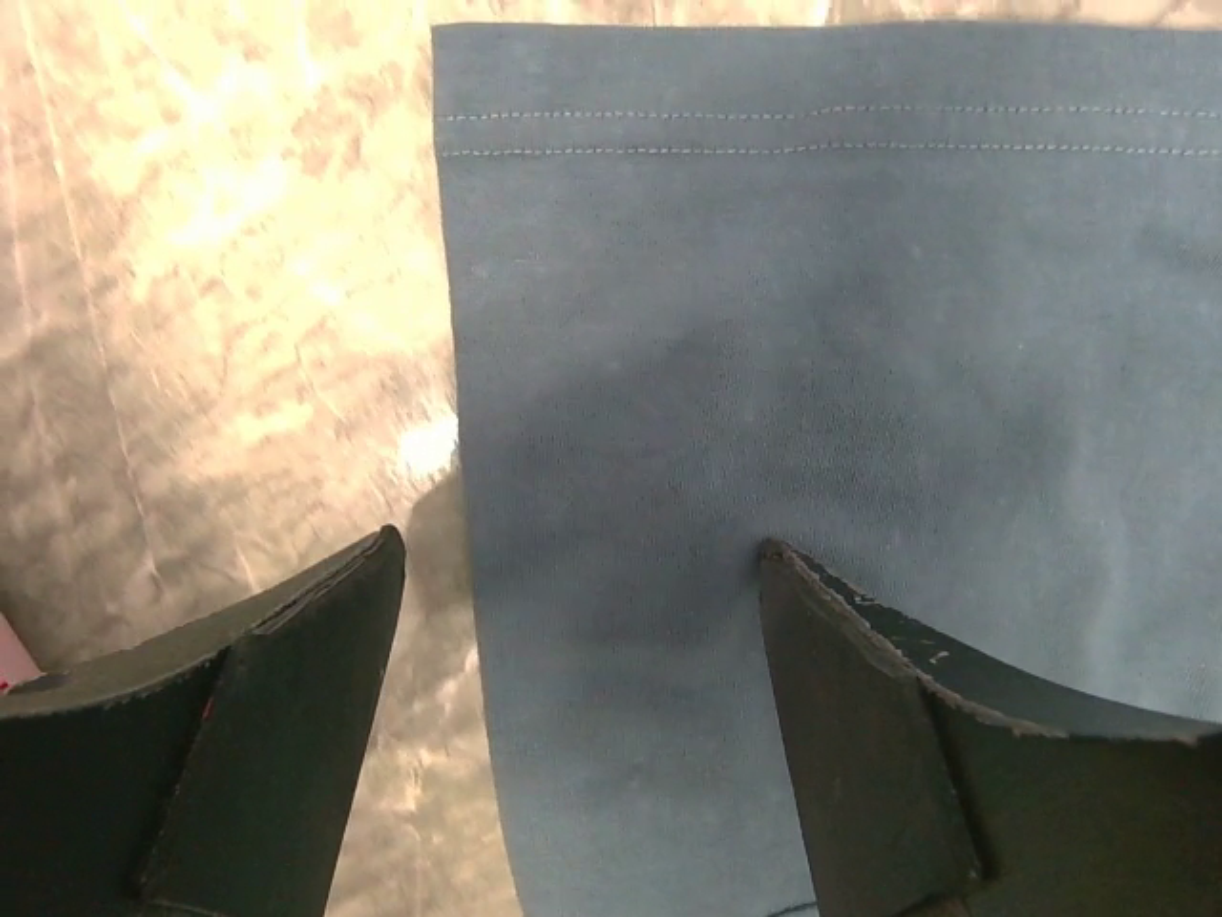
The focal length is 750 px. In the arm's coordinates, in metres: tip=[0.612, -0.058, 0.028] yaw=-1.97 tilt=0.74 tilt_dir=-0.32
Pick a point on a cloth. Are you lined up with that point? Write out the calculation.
Cloth: pixel (863, 297)
Where the gripper would land if lowered vertically: (582, 543)
Error right in the picture ≈ 0.054 m
Error up in the picture ≈ 0.051 m
Picture right, in the arm's axes = (cos(yaw), sin(yaw)) = (cos(-1.97), sin(-1.97)) = (-0.389, -0.921)
Picture up, in the arm's axes = (-sin(yaw), cos(yaw)) = (0.921, -0.389)
Move = error right × picture right + error up × picture up = 0.054 × (-0.389, -0.921) + 0.051 × (0.921, -0.389) = (0.026, -0.070) m
New position = tip + move = (0.612, -0.058) + (0.026, -0.070) = (0.638, -0.128) m
Distance to move = √(0.026² + (-0.070)²) = 0.075 m
Lined up (within 0.02 m)? 0.075 ≥ 0.02, so no
